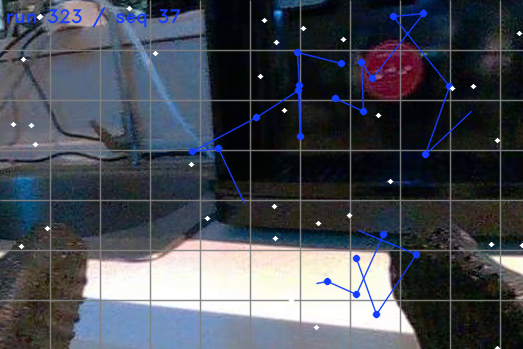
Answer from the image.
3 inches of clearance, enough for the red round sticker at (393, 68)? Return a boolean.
true

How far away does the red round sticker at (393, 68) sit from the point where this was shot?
16.0 inches

